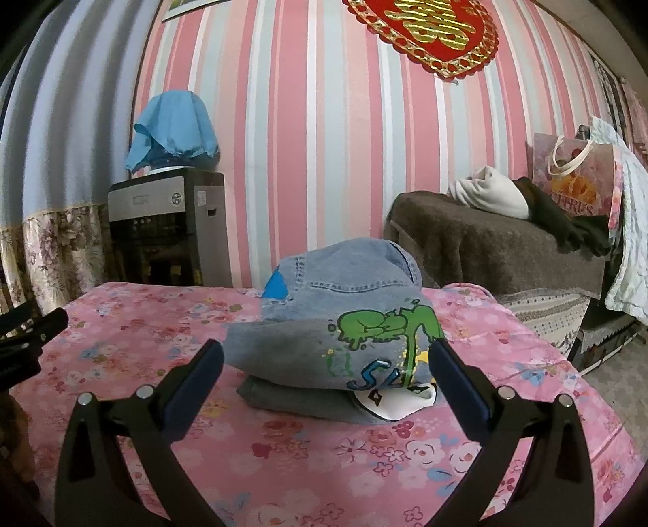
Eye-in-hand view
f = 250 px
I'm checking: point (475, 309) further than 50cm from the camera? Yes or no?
no
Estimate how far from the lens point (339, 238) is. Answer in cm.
Estimated at 96.1cm.
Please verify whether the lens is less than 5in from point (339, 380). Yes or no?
no
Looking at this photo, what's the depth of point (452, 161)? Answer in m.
Depth: 0.858m.
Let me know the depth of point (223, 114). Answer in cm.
Looks like 80.7cm.
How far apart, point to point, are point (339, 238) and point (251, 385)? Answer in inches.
roughly 30.9in
